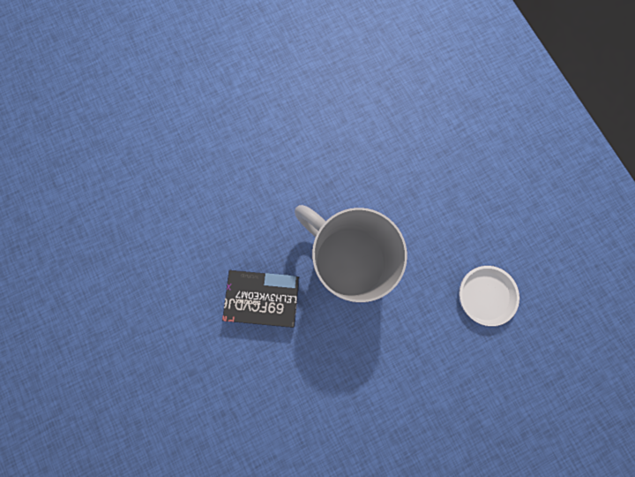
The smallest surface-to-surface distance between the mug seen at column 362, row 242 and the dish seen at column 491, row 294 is 73 millimeters.
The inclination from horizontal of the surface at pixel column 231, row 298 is 0 degrees.
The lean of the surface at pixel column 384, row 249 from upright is 3 degrees.
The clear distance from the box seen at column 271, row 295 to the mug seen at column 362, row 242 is 17 millimeters.
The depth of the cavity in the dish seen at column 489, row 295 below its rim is 8 millimeters.
